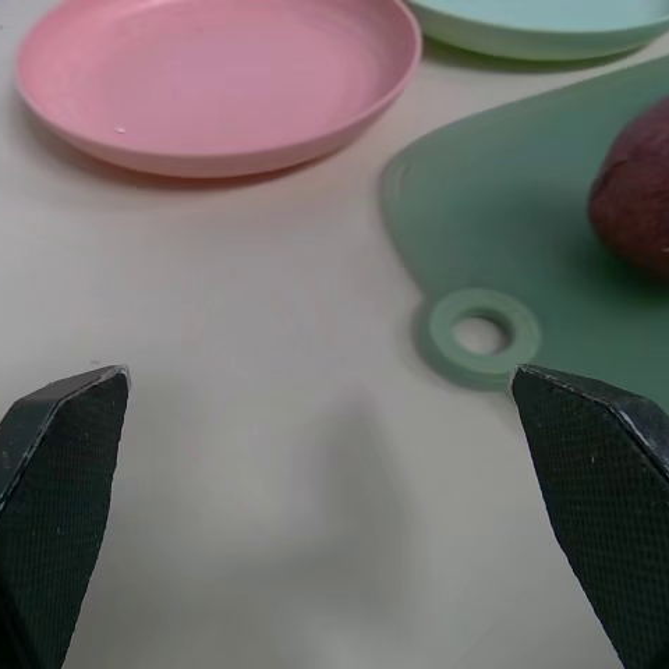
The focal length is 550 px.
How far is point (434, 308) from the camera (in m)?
0.184
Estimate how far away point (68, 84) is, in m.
0.269
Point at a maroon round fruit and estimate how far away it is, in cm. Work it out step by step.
Pixel: (652, 198)
Edges: (652, 108), (652, 273)
Apparent size = 273 - 108 = 165 px
Physical size: about 5.1 cm
Distance from the camera = focal length * physical size / apparent size = 550 * 5.1 / 165 = 17.0 cm
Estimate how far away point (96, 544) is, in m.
0.082
